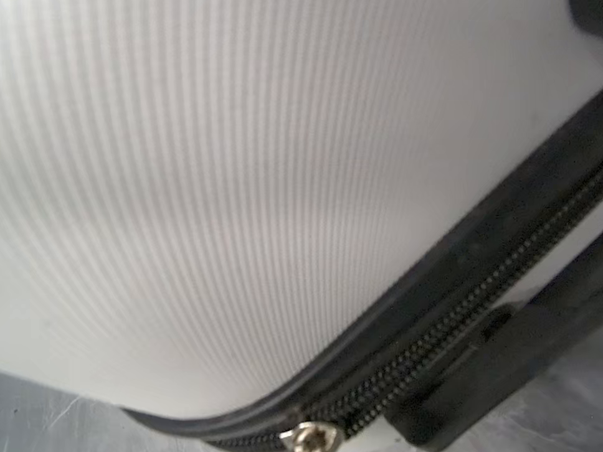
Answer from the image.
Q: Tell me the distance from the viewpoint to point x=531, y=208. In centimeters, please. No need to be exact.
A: 7 cm
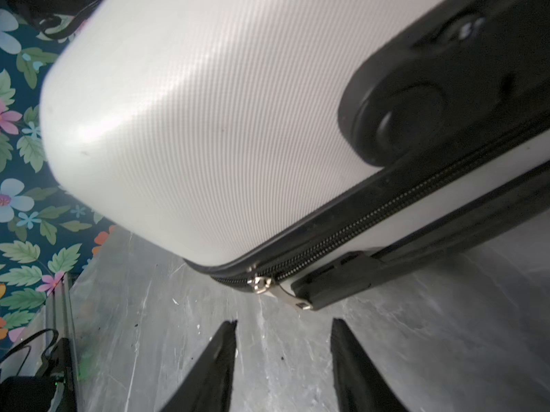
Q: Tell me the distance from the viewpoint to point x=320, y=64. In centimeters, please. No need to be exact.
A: 6 cm
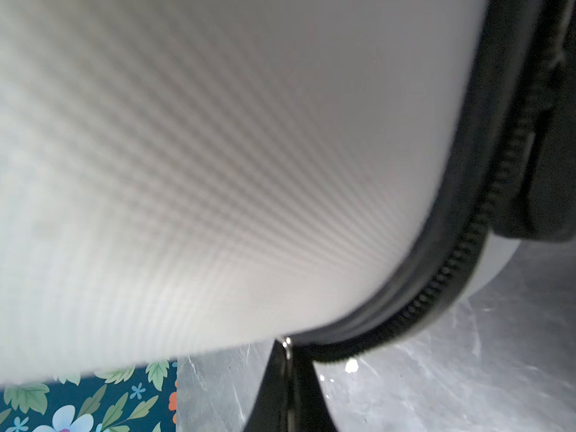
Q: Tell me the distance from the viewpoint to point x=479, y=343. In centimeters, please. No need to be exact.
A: 13 cm
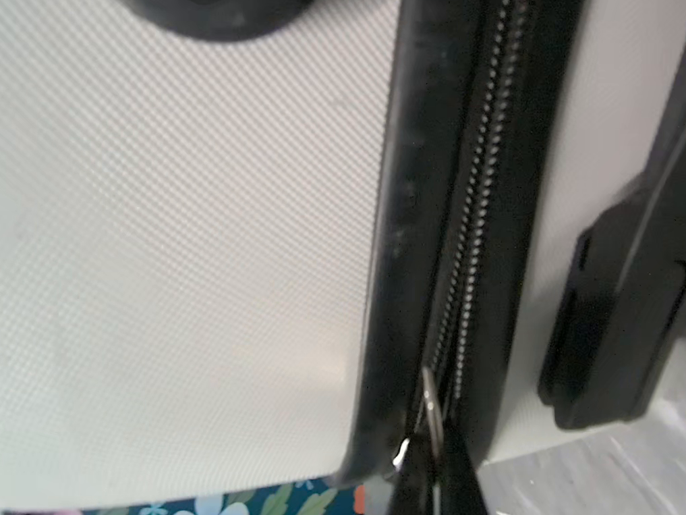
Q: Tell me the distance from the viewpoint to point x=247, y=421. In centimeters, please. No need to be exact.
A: 10 cm
